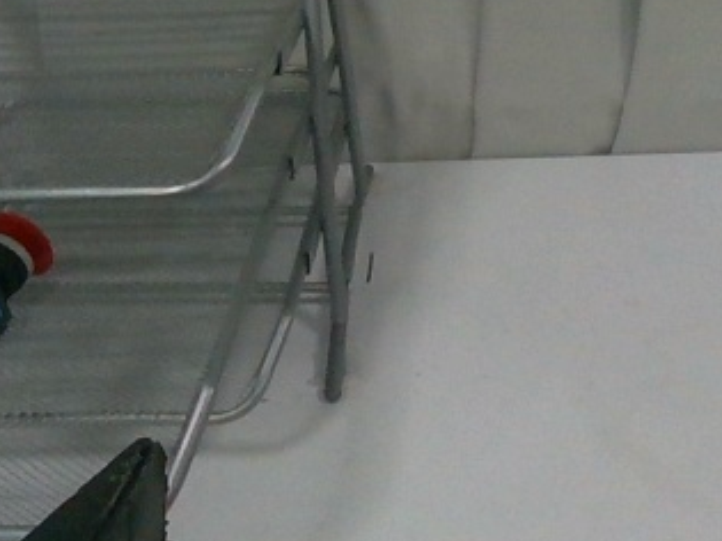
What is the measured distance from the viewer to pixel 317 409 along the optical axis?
50.8cm

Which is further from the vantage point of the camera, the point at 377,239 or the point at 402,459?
the point at 377,239

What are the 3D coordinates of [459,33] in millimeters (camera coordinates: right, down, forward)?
(74, -179, 678)

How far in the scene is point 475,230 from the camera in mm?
651

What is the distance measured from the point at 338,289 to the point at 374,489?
12.0 cm

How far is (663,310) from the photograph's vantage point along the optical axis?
0.563 meters

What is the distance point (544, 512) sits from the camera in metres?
0.436

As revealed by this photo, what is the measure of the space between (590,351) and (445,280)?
4.41 inches

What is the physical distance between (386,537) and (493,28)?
0.397m

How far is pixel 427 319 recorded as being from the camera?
0.571m

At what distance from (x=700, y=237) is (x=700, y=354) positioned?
131 millimetres

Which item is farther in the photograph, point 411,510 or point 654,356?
point 654,356

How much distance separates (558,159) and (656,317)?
0.711ft

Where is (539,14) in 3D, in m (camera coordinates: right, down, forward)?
(0.133, -0.190, 0.663)

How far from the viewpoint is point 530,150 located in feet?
2.400

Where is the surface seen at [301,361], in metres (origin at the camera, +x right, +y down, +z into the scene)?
(-0.034, 0.053, 0.542)

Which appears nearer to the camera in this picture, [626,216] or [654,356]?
[654,356]

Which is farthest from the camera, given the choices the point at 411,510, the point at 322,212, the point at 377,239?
the point at 377,239

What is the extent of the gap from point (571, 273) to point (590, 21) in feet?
0.659

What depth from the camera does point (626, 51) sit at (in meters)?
0.679

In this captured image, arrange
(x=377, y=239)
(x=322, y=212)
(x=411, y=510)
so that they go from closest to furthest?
(x=411, y=510)
(x=322, y=212)
(x=377, y=239)

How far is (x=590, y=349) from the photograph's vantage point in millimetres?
535

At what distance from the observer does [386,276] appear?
61.1 cm
